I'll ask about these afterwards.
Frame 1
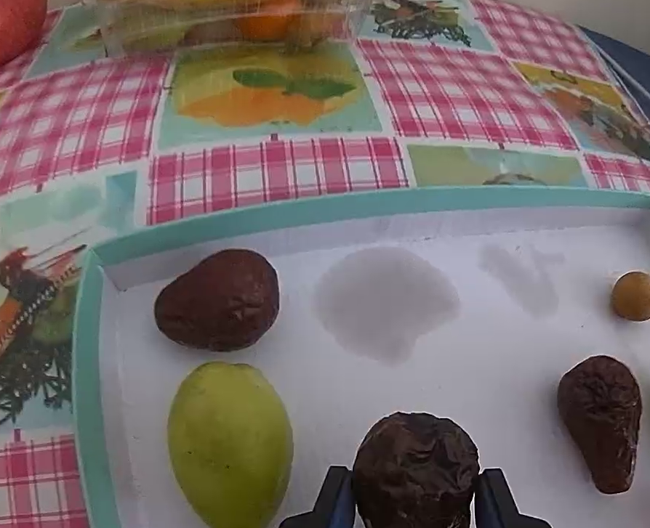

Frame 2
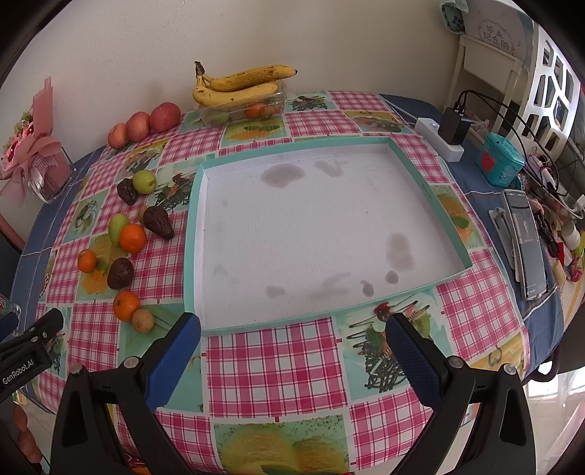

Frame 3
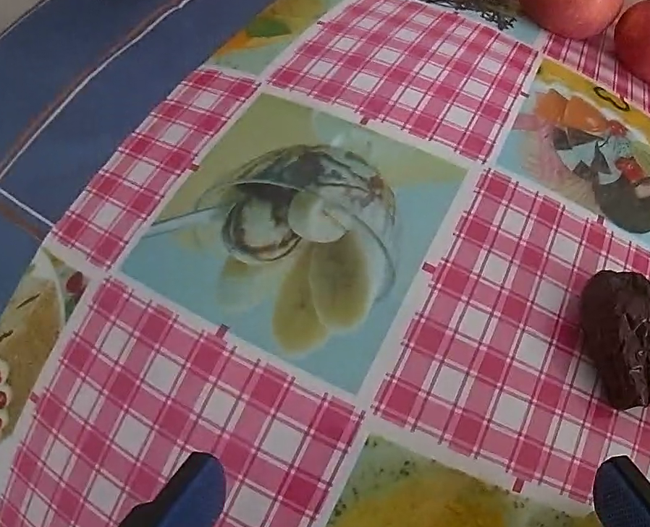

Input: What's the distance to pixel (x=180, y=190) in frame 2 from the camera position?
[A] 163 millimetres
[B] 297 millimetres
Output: B
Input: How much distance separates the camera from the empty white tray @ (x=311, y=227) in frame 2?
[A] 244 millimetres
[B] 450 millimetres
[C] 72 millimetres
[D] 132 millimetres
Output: A
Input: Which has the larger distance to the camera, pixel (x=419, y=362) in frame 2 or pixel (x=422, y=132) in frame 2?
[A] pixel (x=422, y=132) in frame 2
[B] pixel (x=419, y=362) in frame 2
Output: A
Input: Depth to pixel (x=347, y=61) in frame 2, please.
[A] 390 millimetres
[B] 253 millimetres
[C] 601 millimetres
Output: A
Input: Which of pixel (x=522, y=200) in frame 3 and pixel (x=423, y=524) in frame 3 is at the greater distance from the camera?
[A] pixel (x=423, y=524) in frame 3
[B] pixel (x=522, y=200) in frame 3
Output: B
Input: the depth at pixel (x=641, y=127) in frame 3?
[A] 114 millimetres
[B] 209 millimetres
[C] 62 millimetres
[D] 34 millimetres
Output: B
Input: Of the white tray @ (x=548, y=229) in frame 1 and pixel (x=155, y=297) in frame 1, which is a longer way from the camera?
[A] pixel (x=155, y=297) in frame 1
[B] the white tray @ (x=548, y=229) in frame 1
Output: B
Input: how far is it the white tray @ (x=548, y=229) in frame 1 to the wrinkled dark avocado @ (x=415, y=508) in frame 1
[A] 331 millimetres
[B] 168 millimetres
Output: B
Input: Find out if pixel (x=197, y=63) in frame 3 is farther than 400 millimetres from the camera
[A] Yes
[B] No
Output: B
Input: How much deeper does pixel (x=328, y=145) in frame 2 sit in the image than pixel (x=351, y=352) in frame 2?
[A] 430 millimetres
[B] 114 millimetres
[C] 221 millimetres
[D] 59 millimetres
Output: B
